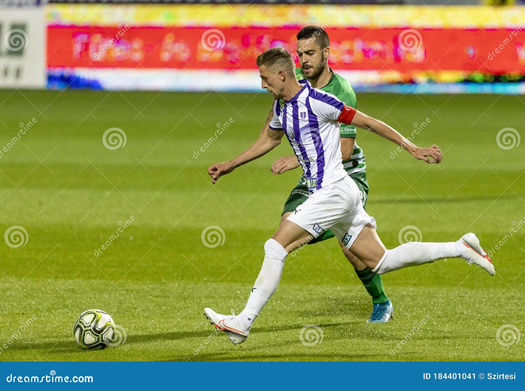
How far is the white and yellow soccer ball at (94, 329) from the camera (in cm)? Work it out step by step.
Opposite edges: (73, 329), (115, 329)
Real size ≈ 27.3 cm
Size in pixels = 115 - 73 = 42 px
Focal length ≈ 1590 px
Depth = focal length × real size / size in pixels = 1590 × 27.3 / 42 = 1033.5 cm
